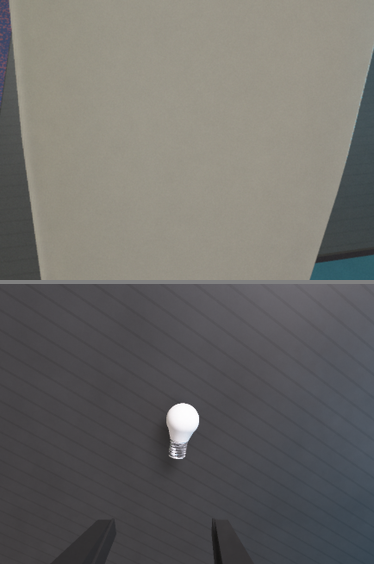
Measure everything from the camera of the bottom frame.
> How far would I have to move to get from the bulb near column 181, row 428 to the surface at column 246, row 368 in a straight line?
Best guess: 8.0 cm.
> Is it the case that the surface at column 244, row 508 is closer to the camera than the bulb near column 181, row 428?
no
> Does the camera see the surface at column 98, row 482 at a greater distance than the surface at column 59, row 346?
yes
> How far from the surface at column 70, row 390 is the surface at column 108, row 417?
Looks like 4.1 cm.
